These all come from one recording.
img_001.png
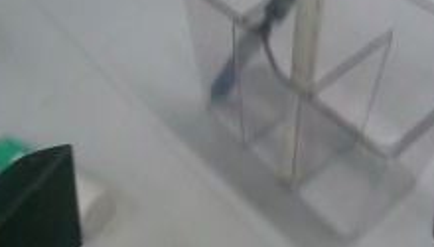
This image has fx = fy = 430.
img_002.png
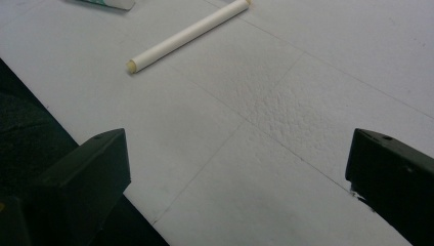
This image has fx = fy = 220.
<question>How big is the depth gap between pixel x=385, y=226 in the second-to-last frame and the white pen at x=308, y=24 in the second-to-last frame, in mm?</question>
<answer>42 millimetres</answer>
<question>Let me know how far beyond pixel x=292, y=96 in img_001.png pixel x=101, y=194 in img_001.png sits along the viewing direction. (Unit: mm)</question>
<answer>47 millimetres</answer>
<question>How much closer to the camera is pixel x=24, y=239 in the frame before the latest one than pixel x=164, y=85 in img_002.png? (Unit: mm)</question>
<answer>142 millimetres</answer>
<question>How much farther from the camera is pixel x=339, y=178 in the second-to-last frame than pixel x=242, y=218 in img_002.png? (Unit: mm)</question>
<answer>32 millimetres</answer>
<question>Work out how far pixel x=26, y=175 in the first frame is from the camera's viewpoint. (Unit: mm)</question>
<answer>78 millimetres</answer>
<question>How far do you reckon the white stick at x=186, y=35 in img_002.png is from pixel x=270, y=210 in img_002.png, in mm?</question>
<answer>179 millimetres</answer>
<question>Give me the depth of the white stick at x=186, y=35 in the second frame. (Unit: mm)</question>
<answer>225 millimetres</answer>
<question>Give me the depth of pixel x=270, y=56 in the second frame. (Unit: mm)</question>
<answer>216 millimetres</answer>
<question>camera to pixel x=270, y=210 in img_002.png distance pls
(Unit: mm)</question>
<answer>159 millimetres</answer>
